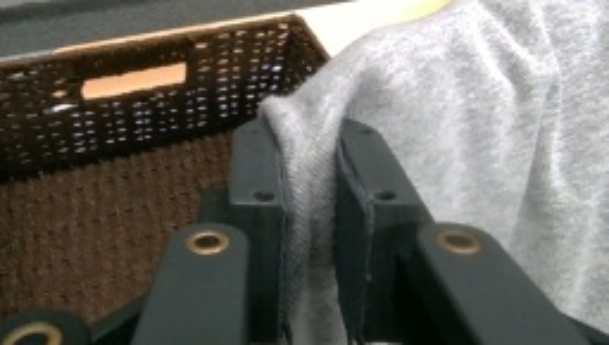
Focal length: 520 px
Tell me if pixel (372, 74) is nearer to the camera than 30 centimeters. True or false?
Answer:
True
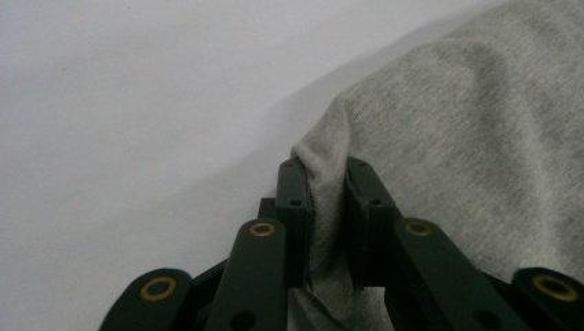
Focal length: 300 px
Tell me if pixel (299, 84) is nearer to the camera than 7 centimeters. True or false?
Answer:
False
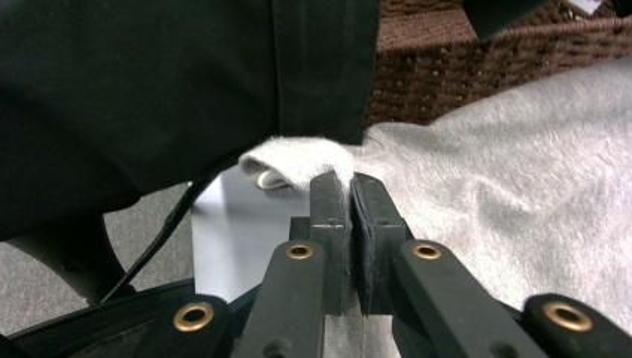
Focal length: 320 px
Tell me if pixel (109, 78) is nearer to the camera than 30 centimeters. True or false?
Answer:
True
